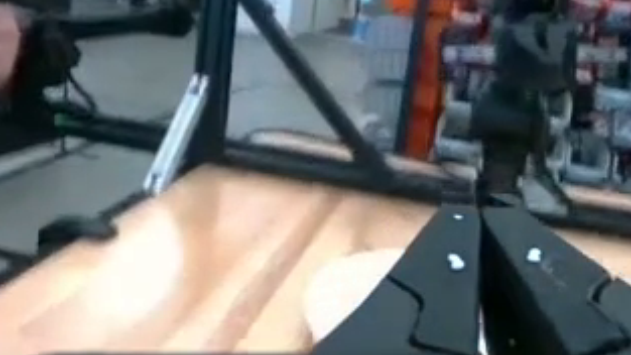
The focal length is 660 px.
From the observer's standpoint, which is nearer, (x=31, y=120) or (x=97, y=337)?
(x=97, y=337)

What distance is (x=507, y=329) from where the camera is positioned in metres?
0.084

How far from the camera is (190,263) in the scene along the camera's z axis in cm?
56.7

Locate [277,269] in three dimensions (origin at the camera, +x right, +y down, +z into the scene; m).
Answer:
(-0.029, 0.075, 0.574)

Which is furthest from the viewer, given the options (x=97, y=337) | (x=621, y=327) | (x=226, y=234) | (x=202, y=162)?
(x=202, y=162)

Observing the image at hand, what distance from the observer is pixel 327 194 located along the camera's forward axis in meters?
0.746

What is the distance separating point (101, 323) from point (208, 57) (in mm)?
372

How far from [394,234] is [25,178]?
2.750 metres

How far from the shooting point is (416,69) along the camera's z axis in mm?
2595

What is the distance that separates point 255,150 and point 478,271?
74.9 cm

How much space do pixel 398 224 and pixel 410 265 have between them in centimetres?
61.2

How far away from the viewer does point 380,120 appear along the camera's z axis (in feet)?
9.151

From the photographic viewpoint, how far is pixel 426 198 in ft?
2.456

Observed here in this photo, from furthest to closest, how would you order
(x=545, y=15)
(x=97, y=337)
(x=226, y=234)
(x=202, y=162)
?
(x=202, y=162) > (x=226, y=234) > (x=545, y=15) > (x=97, y=337)

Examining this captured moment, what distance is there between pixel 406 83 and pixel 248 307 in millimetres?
2226

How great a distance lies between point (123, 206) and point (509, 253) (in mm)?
614

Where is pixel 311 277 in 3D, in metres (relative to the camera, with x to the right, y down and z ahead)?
(-0.001, 0.082, 0.567)

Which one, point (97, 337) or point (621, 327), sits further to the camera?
point (97, 337)

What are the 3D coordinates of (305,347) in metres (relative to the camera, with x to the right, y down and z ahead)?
(-0.005, 0.115, 0.471)

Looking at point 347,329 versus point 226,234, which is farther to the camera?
point 226,234

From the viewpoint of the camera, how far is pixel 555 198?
0.741m

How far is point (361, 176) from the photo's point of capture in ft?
2.532

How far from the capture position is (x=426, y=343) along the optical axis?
0.062 meters
